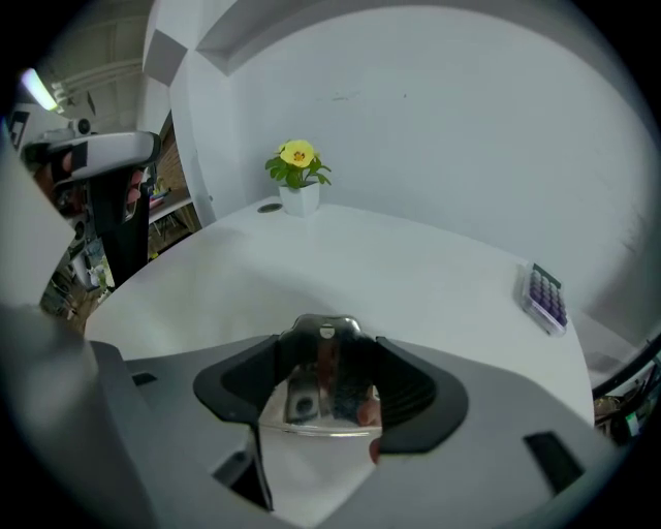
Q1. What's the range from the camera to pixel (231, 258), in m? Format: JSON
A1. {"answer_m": 0.229}

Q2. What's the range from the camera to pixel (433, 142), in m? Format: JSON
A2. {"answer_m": 0.282}

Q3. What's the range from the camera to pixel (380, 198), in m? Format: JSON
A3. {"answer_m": 0.439}

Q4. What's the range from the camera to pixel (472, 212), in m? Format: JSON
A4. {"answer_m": 0.319}

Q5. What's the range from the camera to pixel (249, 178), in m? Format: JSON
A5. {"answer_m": 0.670}

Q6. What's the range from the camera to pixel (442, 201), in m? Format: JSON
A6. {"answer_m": 0.351}

